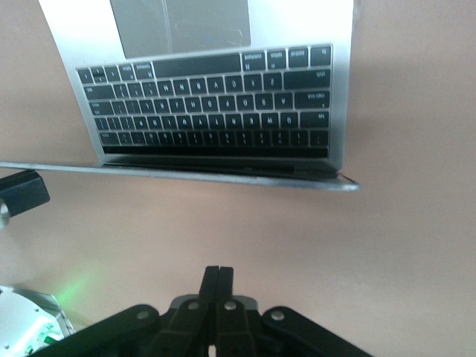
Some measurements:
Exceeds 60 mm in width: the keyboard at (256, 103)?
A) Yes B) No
A
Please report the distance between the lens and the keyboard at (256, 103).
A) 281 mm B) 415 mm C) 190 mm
A
